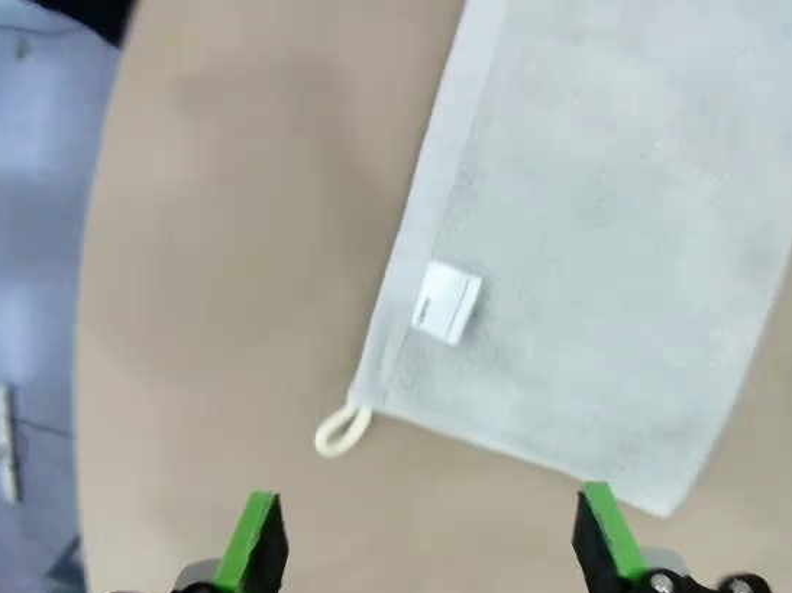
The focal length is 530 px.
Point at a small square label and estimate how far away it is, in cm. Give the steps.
Location: (446, 304)
Opposite edges: (432, 337), (457, 270)
Apparent size = √((457 - 432)² + (337 - 270)²) = 72 px
True size ≈ 3.3 cm
Distance = focal length × true size / apparent size = 530 × 3.3 / 72 = 24.3 cm
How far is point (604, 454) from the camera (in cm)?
24.7
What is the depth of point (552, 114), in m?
0.21
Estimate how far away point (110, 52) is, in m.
1.04
